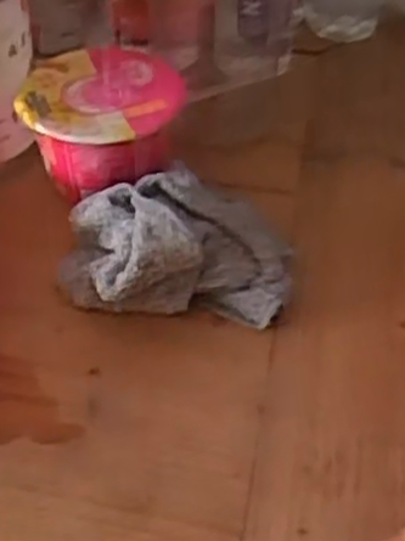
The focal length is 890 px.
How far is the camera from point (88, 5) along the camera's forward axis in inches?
26.68

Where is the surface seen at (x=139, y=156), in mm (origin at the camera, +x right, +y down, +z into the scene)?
(-38, -70, 542)

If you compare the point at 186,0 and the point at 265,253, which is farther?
the point at 186,0

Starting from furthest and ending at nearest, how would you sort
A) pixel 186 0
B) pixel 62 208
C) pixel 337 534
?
pixel 186 0 > pixel 62 208 > pixel 337 534

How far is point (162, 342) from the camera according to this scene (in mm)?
500

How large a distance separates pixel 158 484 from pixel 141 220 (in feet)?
0.485

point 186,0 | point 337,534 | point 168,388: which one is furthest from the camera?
point 186,0

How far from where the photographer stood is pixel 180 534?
42.3 centimetres

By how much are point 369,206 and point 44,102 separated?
0.712 feet

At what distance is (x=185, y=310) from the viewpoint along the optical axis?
51.0 cm

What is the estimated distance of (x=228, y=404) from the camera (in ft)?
1.552

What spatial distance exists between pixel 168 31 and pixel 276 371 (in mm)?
329

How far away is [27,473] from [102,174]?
0.623ft

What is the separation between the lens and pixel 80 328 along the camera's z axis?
19.89 inches

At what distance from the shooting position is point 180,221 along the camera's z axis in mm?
505

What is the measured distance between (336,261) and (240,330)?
0.082 meters

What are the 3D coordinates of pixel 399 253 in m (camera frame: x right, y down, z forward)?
(0.122, -0.011, 0.549)

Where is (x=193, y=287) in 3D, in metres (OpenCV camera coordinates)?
(-0.005, 0.010, 0.508)

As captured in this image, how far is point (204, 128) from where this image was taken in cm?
60.6

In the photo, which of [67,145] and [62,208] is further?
[62,208]

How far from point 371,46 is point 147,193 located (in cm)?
30.0

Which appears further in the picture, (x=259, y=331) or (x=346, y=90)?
(x=346, y=90)

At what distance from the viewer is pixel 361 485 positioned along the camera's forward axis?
17.36 inches
